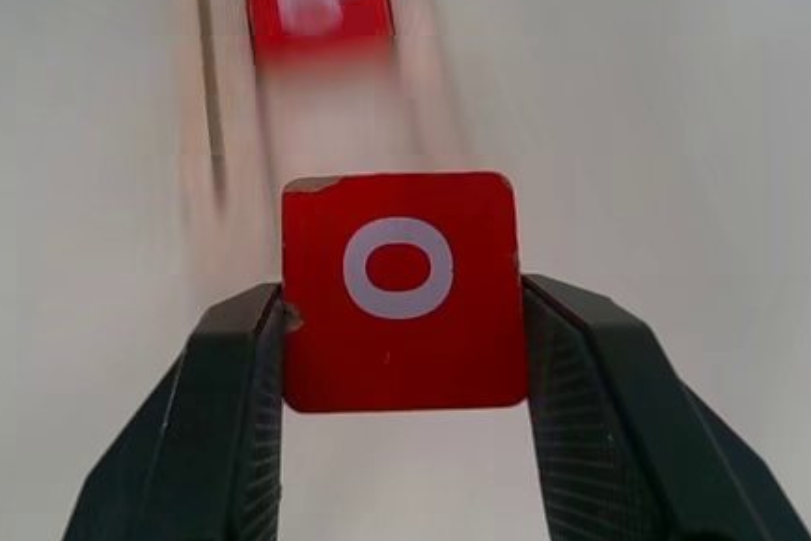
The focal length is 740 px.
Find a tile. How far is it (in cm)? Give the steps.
Position in the image: (398, 286)
Endpoints: (285, 295), (521, 288)
Size in pixels = sqrt((521 - 285)^2 + (295 - 288)^2) = 236 px
True size: about 3.1 cm
Distance = focal length * true size / size in pixels = 740 * 3.1 / 236 = 9.7 cm
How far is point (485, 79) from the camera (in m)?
0.19
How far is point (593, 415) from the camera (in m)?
0.07
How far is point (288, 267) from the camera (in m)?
0.10
